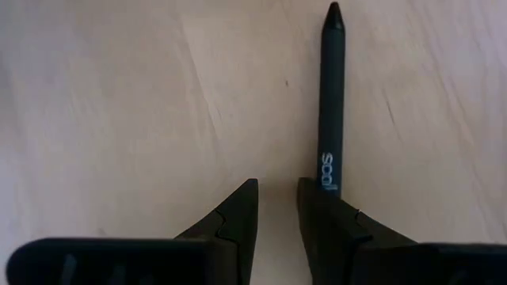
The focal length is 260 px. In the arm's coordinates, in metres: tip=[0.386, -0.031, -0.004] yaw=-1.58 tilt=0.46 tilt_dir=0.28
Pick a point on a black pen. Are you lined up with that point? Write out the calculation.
Black pen: pixel (333, 94)
Spot straight below the gripper: (279, 189)
Error right in the image ≈ 0.023 m
Error up in the image ≈ 0.039 m
Image right, in the arm's axes = (cos(yaw), sin(yaw)) = (cos(-1.58), sin(-1.58)) = (-0.009, -1.000)
Image up, in the arm's axes = (-sin(yaw), cos(yaw)) = (1.000, -0.009)
Move = error right * image right + error up * image up = 0.023 * (-0.009, -1.000) + 0.039 * (1.000, -0.009) = (0.039, -0.023) m
Goal = tip + move = (0.386, -0.031) + (0.039, -0.023) = (0.425, -0.054) m
Length of the move = sqrt(0.039^2 + (-0.023)^2) = 0.045 m
Lined up (within 0.02 m)? 0.045 >= 0.02, so no
